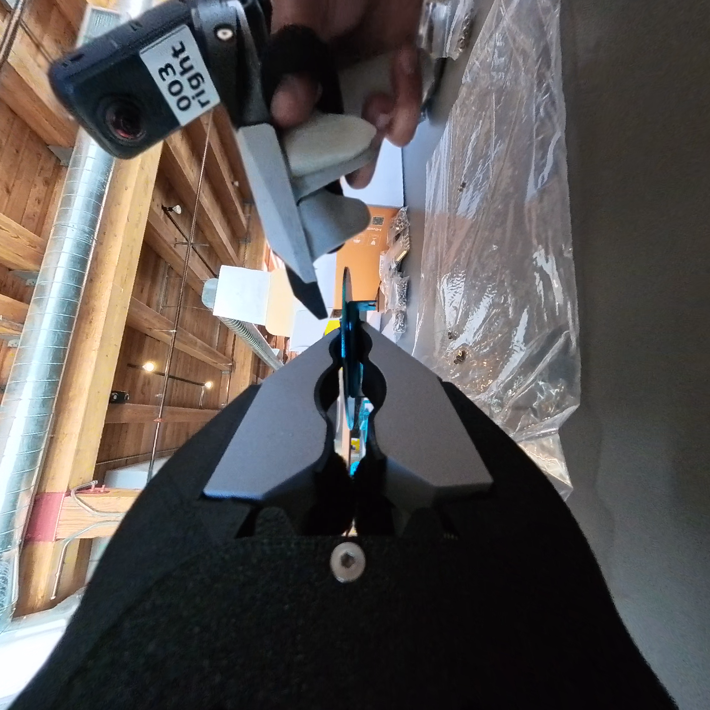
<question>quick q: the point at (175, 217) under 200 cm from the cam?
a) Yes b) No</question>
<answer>b)</answer>
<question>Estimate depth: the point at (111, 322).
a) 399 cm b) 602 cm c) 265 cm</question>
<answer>c)</answer>
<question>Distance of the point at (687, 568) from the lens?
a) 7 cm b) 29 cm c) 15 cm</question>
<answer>a)</answer>
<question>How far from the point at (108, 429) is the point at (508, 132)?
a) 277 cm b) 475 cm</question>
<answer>b)</answer>
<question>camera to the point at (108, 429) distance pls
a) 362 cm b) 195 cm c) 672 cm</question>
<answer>a)</answer>
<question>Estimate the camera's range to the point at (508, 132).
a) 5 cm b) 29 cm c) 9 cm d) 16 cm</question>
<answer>d)</answer>
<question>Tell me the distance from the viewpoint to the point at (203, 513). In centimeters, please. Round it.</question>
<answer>6 cm</answer>
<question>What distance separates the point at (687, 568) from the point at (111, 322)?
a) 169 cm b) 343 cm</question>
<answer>b)</answer>
